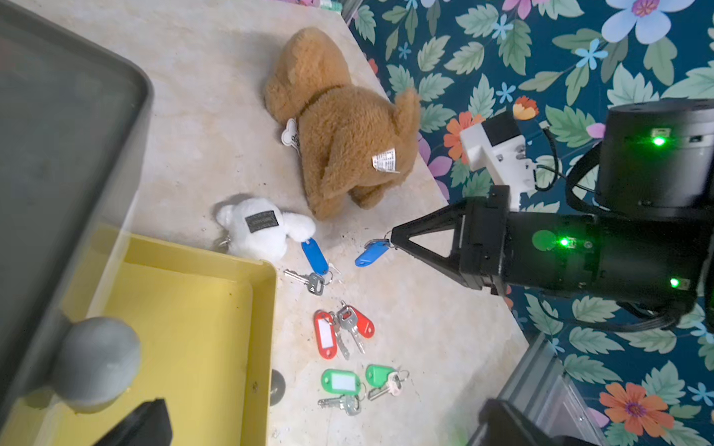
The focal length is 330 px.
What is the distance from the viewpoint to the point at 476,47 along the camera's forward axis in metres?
0.60

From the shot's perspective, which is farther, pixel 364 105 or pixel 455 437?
pixel 455 437

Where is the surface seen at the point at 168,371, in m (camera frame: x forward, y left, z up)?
(0.271, 0.162, -0.120)

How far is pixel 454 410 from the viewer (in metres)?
0.45

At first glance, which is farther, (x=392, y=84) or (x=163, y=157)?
(x=392, y=84)

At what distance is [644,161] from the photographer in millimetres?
205

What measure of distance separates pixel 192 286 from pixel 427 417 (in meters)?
0.32

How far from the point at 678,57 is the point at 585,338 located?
420mm

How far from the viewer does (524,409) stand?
0.53 meters

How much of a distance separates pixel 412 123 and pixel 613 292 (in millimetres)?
225

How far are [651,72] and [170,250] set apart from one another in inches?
24.39

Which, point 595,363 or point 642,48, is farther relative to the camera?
point 595,363

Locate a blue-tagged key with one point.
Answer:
(372, 254)

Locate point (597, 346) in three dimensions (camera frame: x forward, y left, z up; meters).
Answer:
(0.612, -0.415, -0.202)

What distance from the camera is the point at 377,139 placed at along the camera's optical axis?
366 millimetres

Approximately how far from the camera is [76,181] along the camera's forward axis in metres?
0.11

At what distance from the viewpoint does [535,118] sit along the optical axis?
577mm

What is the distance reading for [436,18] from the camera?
0.64 meters
